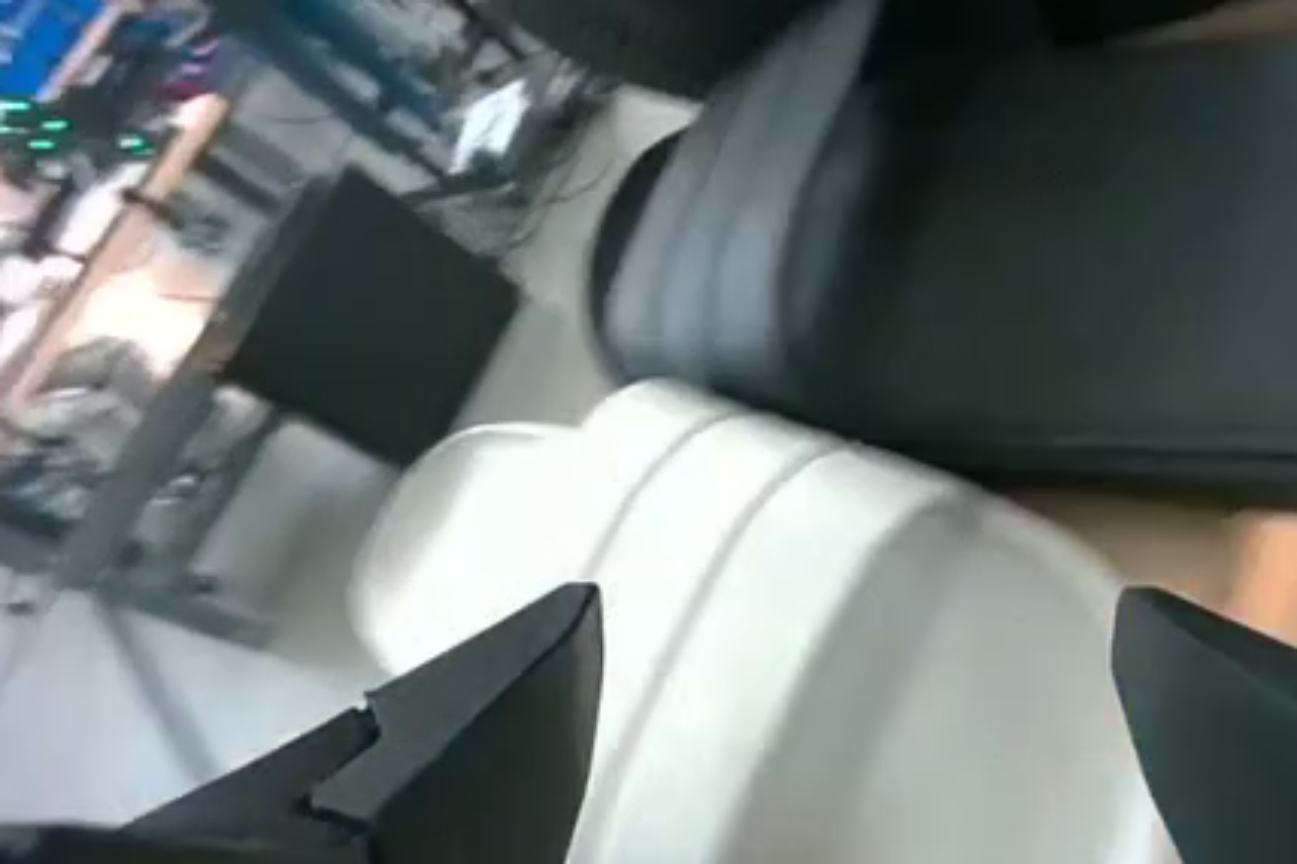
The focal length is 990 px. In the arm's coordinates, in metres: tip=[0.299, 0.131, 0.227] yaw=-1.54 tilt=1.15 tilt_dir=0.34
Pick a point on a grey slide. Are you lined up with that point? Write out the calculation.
Grey slide: pixel (795, 662)
Where the gripper would land, going straight down: (1056, 782)
Offset right in the picture ≈ -0.026 m
Offset up in the picture ≈ 0.014 m
Picture right, in the arm's axes = (cos(yaw), sin(yaw)) = (cos(-1.54), sin(-1.54)) = (0.031, -1.000)
Picture up, in the arm's axes = (-sin(yaw), cos(yaw)) = (1.000, 0.031)
Move = offset right × picture right + offset up × picture up = -0.026 × (0.031, -1.000) + 0.014 × (1.000, 0.031) = (0.013, 0.026) m
Target = tip + move = (0.299, 0.131) + (0.013, 0.026) = (0.312, 0.157) m
Length of the move = √(0.013² + 0.026²) = 0.029 m
Lined up (within 0.02 m)? 0.029 ≥ 0.02, so no
